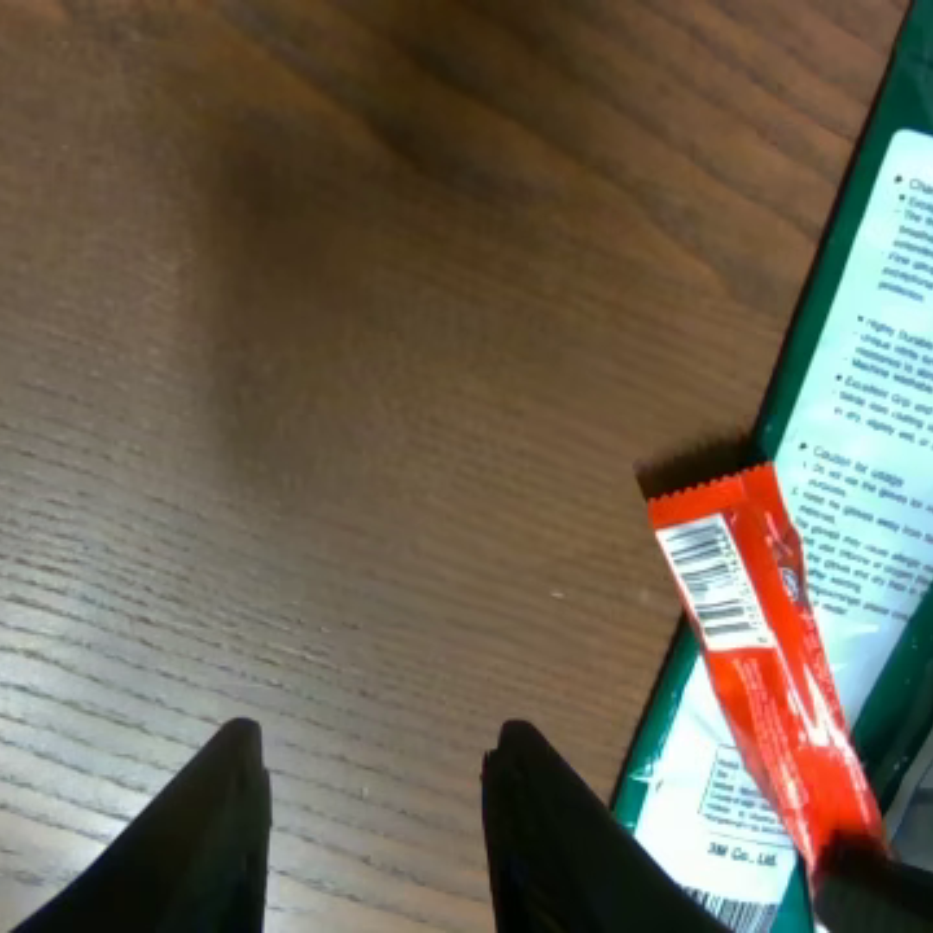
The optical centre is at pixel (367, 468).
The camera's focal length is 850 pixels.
**Question:** I need the 3D location of the red packet in the camera's coordinate frame (x right, y up, z backward). What is it in inches?
**Answer:** (3.3, -0.6, -7.7)

**Question:** camera frame is x right, y up, z backward. where is the long green package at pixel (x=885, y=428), in inches?
**Answer:** (4.9, 0.4, -8.0)

